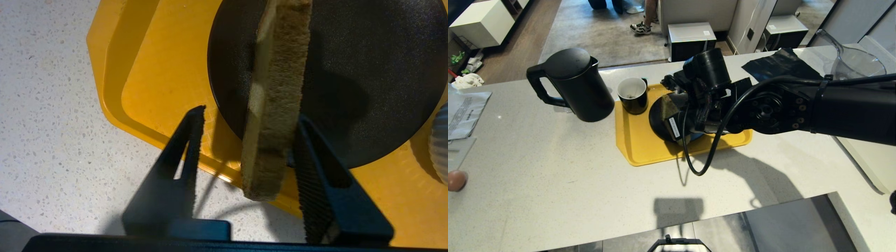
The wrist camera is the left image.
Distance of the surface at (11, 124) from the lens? 261 millimetres
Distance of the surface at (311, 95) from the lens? 210 millimetres
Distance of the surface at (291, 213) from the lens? 217 millimetres
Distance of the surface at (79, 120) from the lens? 252 millimetres
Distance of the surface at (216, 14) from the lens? 208 millimetres
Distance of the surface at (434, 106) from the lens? 193 millimetres
